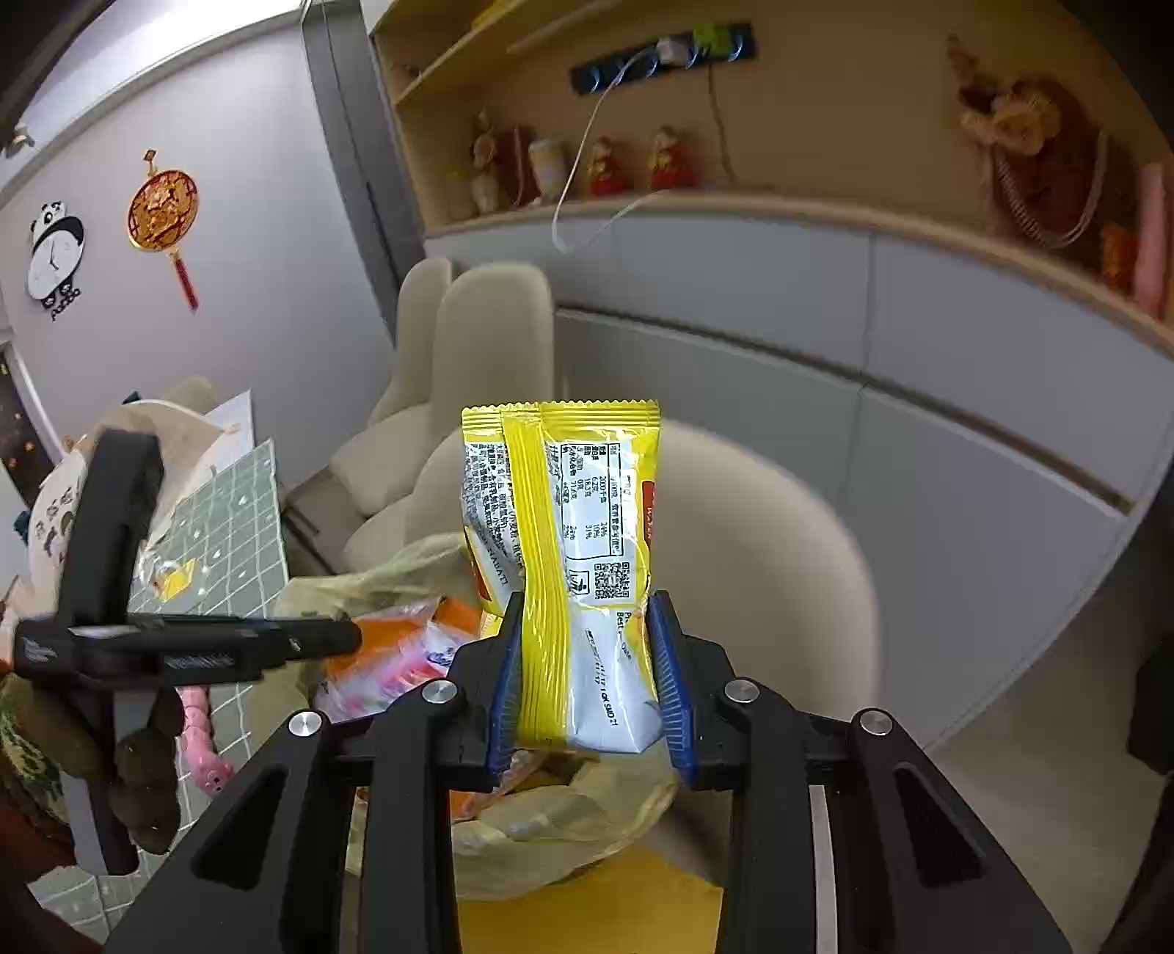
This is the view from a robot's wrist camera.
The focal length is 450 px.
<question>how wide would u say the yellow snack packet at (560, 478) is
I need it in millimeters. Tell me briefly.</question>
<answer>I'd estimate 46 millimetres.</answer>
<question>How far back from the lens is the yellow snack packet at (560, 478) (millimeters)? Tell me briefly.</question>
<answer>Roughly 112 millimetres from the viewpoint.</answer>
